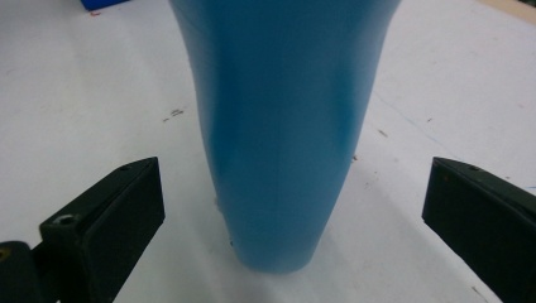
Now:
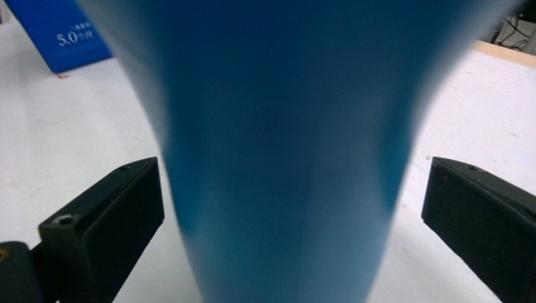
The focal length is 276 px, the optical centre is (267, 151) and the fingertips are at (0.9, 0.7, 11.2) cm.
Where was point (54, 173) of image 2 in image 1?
[94, 104]
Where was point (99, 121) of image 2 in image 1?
[130, 60]
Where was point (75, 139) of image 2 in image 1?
[110, 75]
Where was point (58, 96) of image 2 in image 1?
[93, 33]
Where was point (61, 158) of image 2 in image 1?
[99, 91]
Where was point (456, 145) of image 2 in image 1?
[459, 111]
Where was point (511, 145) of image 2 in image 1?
[512, 115]
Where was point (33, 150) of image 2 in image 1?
[77, 82]
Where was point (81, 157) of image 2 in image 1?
[116, 91]
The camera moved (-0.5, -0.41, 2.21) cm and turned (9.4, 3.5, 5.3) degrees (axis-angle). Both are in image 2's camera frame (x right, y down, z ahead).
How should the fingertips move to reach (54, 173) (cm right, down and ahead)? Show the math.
Same point in image 1: (94, 104)
Lens distortion: small
Without the rotation = (94, 104) rotated by (-9.4, -3.5, -5.3) degrees = (70, 166)
Shift in x = 70 - 54 = 16 px
Pixels from centre = 70 - 267 = -197 px
Depth = (focal length * move right - pixels from centre * move ahead) / shift = (276 * (-0.5) - (-197) * 2.21) / 16 = (-138 - (-435.37)) / 16 = 297.37 / 16 = 18.6 cm
Right of the camera = (x - centre x) * depth / focal length = (54 - 267) * 18.6 / 276 = -14.4 cm
Down from the camera = (y - centre y) * depth / focal length = (173 - 151) * 18.6 / 276 = 1.5 cm
Offset = (right, down, depth) - fingertips = (-14.4, 1.5, 18.6) - (0.9, 0.7, 11.2) = (-15.3, 0.8, 7.4) cm
Would closing now pinch that exact spot? no
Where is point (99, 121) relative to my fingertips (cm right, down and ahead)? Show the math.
Same point in image 1: (130, 60)
Lens distortion: small
Without the rotation = (130, 60) rotated by (-9.4, -3.5, -5.3) degrees = (108, 119)
Shift in x = 108 - 99 = 9 px, too small to triangulate
Depth ~ 22.4 cm
Right of the camera ~ -13.8 cm
Down from the camera ~ -2.4 cm
Offset = (right, down, depth) - fingertips = (-13.8, -2.4, 22.4) - (0.9, 0.7, 11.2) = (-14.7, -3.1, 11.2) cm
Would closing now pinch that exact spot? no
